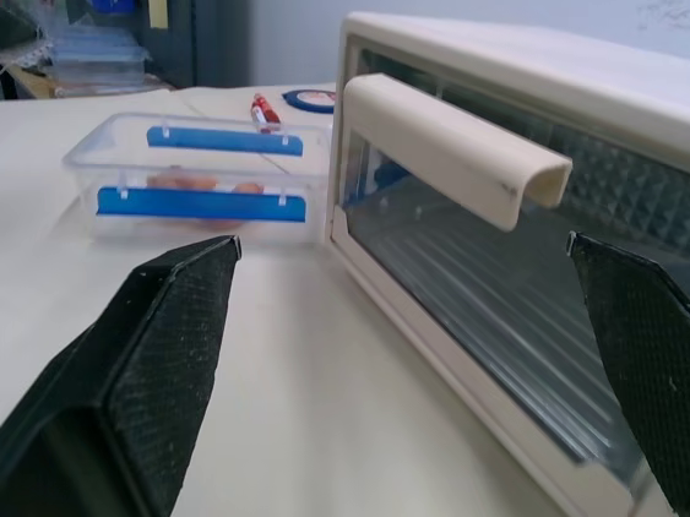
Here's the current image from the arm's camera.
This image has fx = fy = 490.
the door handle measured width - 3 centimetres
